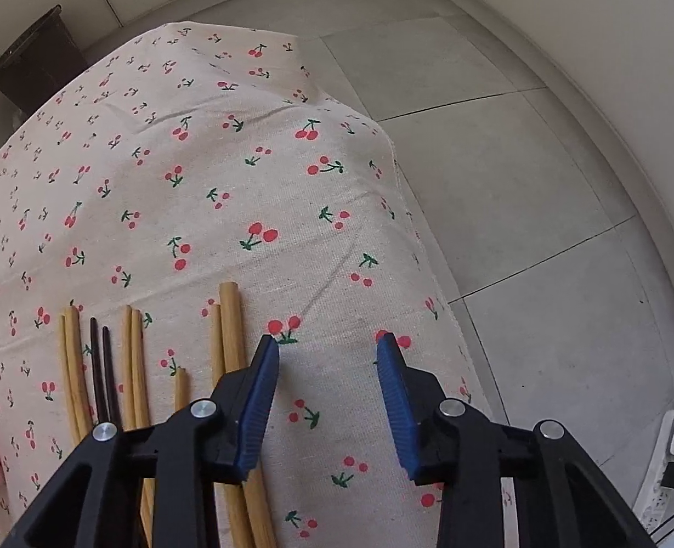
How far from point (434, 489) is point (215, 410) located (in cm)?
8.7

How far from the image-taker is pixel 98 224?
15.7 centimetres

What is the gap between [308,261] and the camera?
14.2cm

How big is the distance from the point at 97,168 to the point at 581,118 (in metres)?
0.682

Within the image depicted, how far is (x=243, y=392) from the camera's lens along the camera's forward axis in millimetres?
89

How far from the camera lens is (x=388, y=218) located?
158 mm

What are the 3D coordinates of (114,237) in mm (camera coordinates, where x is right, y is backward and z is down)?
(-121, -155, -19)

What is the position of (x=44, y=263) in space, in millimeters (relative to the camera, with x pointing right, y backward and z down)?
(-184, -154, -5)

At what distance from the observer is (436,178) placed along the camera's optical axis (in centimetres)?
44.6

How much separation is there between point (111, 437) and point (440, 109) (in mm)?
572

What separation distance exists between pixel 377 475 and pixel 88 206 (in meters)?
0.206

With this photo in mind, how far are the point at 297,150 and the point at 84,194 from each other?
13.7cm

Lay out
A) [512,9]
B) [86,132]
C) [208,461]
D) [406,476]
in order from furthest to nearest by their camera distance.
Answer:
[512,9], [86,132], [406,476], [208,461]

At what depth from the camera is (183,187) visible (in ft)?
0.533

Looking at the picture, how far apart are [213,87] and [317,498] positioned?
0.224m

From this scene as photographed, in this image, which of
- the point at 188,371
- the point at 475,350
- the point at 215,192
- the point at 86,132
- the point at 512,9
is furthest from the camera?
the point at 512,9

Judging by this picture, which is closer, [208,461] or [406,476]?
[208,461]

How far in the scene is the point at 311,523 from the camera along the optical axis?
106 mm

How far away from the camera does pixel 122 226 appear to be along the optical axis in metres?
0.157

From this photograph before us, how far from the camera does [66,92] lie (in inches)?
8.73

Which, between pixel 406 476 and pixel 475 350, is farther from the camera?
pixel 475 350

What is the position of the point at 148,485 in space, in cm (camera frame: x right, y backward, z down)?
(-8.2, -11.0, 9.4)
